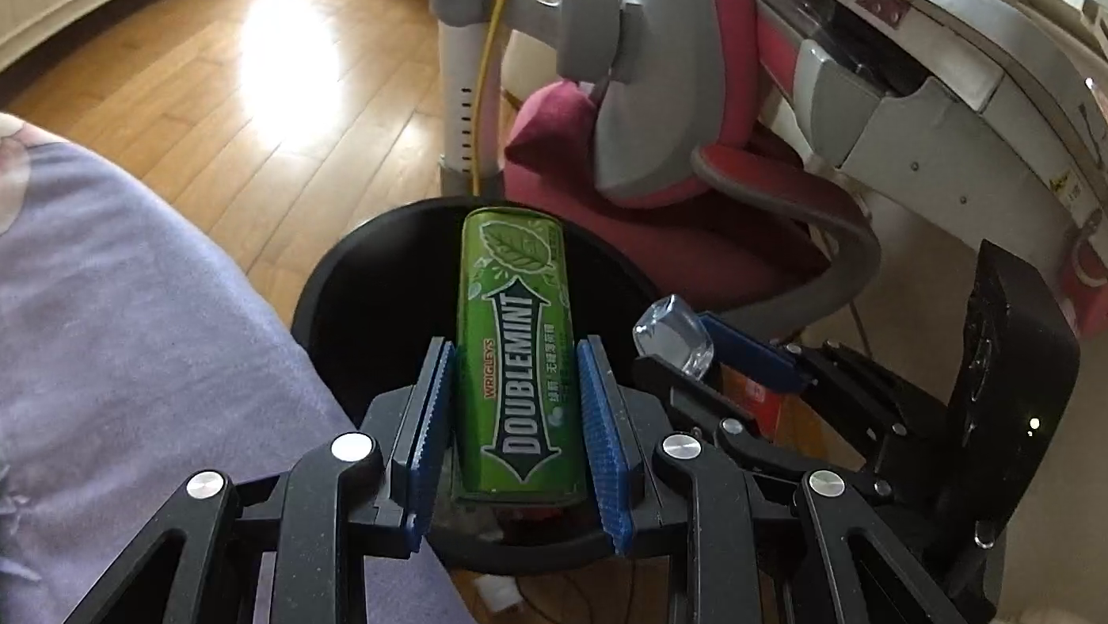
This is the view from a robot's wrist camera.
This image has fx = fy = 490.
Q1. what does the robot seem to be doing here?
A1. dropping a gum container in the bin

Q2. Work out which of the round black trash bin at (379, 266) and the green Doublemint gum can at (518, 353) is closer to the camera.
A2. the green Doublemint gum can

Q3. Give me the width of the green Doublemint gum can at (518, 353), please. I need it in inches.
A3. approx. 1.1 inches

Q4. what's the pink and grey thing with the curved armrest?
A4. a chair

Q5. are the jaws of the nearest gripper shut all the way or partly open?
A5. partly open, around an object

